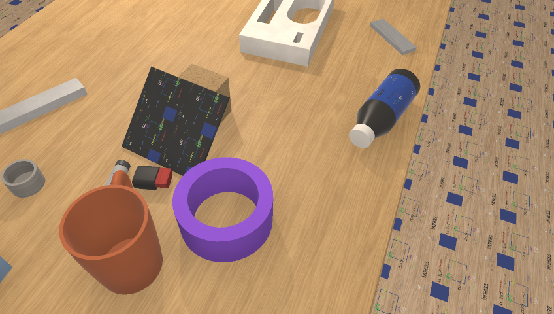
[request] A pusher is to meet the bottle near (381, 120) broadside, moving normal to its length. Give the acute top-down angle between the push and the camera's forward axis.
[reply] 54 deg.
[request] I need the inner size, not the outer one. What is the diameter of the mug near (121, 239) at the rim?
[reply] 7.0 cm.
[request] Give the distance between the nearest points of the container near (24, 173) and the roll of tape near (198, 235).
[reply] 17.7 cm.
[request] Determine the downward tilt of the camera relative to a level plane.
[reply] 51 deg.
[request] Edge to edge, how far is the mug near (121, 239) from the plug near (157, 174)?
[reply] 2.9 cm.
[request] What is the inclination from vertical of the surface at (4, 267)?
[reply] 0 deg.
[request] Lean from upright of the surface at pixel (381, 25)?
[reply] 90 deg.
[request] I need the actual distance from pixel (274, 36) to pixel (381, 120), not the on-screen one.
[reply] 23.4 cm.
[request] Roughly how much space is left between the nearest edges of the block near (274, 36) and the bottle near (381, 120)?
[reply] 12.3 cm.
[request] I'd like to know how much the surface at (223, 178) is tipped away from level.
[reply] 90 deg.
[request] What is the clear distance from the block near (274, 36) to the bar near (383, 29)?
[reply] 7.4 cm.
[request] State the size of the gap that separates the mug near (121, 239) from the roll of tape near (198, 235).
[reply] 2.2 cm.
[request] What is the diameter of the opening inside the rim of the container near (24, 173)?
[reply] 3.3 cm.
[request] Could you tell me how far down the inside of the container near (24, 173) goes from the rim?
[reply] 2.1 cm.
